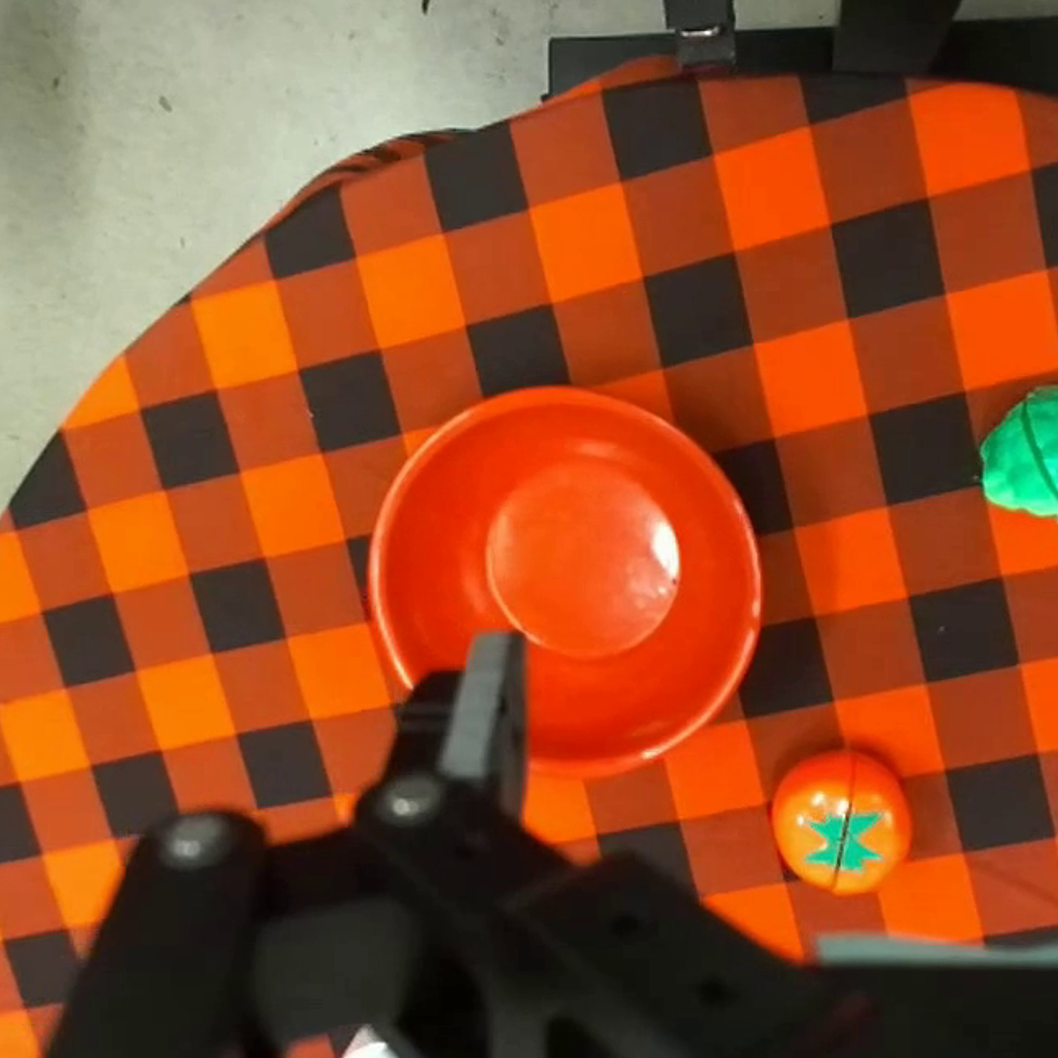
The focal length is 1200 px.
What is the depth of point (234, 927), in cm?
9.8
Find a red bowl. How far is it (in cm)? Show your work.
Position in the image: (561, 525)
Endpoints: (403, 469), (737, 683)
Apparent size = sqrt((737 - 403)**2 + (683 - 469)**2) = 397 px
Actual size ~ 16.7 cm
Depth = focal length * actual size / apparent size = 1200 * 16.7 / 397 = 50.5 cm
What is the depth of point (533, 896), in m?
0.095
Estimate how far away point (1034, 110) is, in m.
0.484
